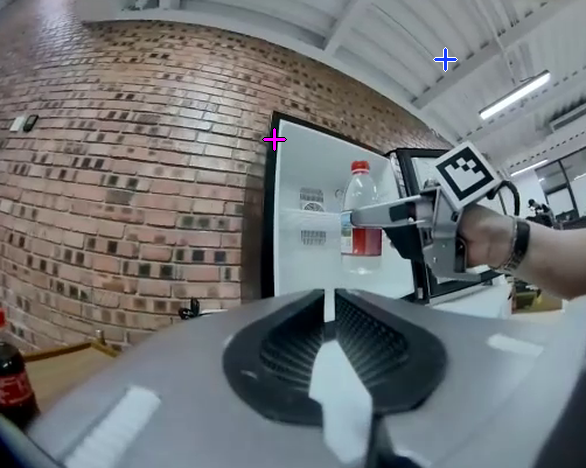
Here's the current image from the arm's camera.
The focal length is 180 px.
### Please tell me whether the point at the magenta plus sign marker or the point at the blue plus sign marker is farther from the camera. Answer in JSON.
{"value": "point at the blue plus sign marker"}

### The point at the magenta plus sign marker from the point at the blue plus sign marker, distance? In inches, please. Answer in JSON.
{"value_in": 98.1}

